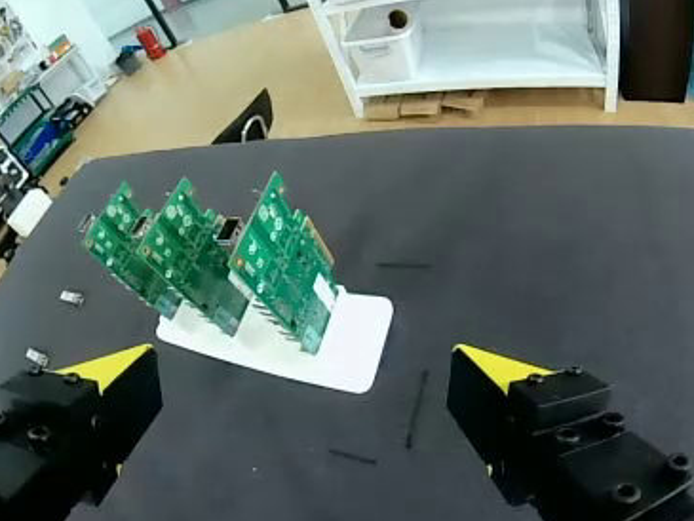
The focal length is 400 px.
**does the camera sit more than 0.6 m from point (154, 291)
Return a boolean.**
false

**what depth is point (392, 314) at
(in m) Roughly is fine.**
I'd estimate 0.31 m.

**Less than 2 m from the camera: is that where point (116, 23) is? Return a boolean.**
false

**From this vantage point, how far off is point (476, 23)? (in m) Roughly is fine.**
It's roughly 1.56 m from the lens.

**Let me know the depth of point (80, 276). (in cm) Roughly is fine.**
Depth: 48 cm.

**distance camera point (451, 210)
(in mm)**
It's about 351 mm away.

